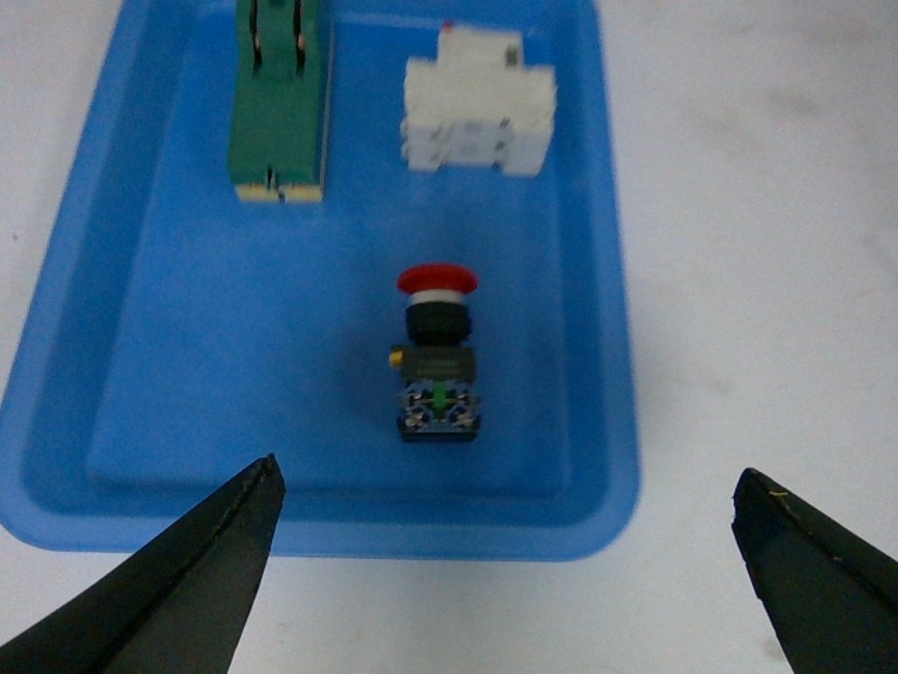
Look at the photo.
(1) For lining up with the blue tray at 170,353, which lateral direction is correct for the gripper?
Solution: left
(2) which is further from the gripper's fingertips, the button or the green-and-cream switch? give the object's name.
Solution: the green-and-cream switch
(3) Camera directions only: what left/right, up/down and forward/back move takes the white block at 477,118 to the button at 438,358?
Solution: 1.9 cm left / 11.9 cm down / 4.1 cm back
